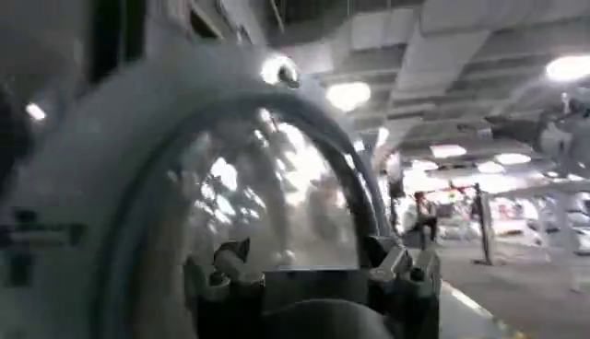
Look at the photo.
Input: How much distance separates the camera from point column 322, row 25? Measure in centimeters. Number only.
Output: 509.0
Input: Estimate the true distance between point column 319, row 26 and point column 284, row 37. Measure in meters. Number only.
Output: 0.615
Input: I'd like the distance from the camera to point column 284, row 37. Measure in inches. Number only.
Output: 203.2
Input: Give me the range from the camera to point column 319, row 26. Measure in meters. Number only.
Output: 5.095
